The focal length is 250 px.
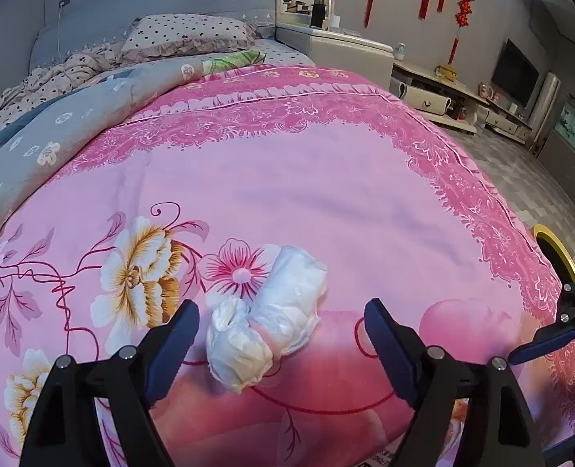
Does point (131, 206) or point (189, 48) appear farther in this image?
point (189, 48)

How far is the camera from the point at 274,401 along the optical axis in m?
0.113

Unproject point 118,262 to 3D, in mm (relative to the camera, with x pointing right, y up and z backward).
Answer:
(-132, -23, -161)

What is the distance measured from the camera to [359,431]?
0.329ft

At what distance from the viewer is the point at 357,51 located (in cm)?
88.7

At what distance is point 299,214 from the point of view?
209 millimetres

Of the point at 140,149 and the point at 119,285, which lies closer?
the point at 119,285

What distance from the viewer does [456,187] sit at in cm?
24.9

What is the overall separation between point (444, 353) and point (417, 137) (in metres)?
0.345

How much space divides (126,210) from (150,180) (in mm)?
46

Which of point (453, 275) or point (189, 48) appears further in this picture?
point (189, 48)

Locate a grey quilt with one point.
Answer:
[40,142]

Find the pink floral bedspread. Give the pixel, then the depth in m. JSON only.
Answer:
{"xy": [322, 199], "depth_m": 0.222}

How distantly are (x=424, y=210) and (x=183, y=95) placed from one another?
1.507 ft

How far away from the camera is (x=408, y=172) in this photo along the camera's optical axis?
258 millimetres

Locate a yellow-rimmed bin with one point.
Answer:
(557,252)

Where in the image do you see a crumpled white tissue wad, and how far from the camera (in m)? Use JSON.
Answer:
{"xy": [269, 319], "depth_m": 0.119}

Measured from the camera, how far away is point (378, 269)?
0.585 ft

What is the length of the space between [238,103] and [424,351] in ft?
1.375

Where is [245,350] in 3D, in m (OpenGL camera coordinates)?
(-0.020, -0.056, -0.109)

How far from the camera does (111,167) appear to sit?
0.784ft

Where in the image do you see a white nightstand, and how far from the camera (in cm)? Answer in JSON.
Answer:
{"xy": [342, 49], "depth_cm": 87.1}
